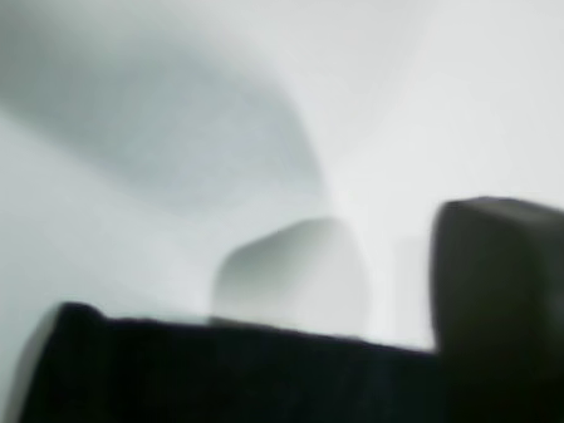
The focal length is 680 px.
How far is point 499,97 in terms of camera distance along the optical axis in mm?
143

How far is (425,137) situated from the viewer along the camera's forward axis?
5.40 inches

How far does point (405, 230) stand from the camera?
13.6 centimetres

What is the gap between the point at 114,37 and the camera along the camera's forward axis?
11.6cm

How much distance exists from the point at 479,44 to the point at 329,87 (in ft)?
0.107

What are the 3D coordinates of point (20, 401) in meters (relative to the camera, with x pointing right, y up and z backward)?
(-0.043, -0.031, -0.108)

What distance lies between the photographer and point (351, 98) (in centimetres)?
13.2

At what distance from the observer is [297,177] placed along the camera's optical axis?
128 millimetres

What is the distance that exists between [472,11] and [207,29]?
0.054 m

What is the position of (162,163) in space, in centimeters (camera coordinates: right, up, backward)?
(-2.1, 0.8, -12.0)

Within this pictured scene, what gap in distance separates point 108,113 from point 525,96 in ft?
0.274

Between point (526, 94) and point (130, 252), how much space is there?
0.086m

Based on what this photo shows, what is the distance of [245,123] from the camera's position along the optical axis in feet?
0.409

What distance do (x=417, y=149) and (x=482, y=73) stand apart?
0.021 metres

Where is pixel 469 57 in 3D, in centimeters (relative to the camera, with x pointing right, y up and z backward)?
(3.6, 3.0, -14.0)

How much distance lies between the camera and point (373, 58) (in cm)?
13.3

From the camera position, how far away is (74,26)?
4.50 inches

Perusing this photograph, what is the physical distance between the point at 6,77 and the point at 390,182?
0.072m
